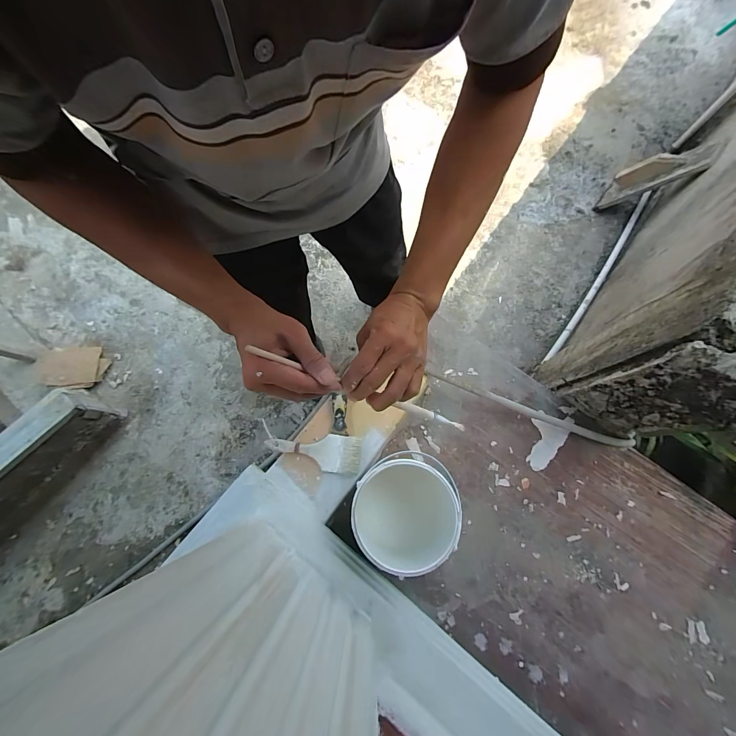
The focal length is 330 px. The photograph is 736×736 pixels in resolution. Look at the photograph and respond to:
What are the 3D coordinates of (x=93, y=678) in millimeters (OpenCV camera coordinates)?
(-180, 203, 218)

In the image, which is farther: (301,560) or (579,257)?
(579,257)

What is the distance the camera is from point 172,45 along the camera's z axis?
0.579 feet

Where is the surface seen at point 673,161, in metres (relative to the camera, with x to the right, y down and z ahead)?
(1.041, -0.702, 1.136)

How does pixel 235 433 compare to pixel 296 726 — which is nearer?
pixel 296 726

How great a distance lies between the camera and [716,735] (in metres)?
0.660

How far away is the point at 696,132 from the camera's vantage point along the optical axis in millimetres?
1377

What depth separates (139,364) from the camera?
4.180ft

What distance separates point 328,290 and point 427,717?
3.967 ft

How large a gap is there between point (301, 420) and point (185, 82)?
1067 millimetres

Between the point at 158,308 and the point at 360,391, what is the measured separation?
132.5cm

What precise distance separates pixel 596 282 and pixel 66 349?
1999mm

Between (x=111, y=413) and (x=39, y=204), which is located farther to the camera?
(x=111, y=413)

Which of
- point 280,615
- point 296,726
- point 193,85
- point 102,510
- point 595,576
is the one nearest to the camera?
point 193,85

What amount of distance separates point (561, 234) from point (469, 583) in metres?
1.350

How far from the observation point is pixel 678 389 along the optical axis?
544 millimetres

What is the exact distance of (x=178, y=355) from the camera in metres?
1.271

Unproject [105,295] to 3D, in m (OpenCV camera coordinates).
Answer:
(-1.067, -0.294, 1.355)

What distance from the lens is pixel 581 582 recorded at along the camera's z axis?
2.344 feet

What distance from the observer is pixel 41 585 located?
42.51 inches

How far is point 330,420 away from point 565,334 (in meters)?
0.918

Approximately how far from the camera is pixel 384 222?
0.624m

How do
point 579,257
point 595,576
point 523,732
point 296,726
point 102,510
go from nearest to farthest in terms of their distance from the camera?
point 296,726 → point 523,732 → point 595,576 → point 102,510 → point 579,257
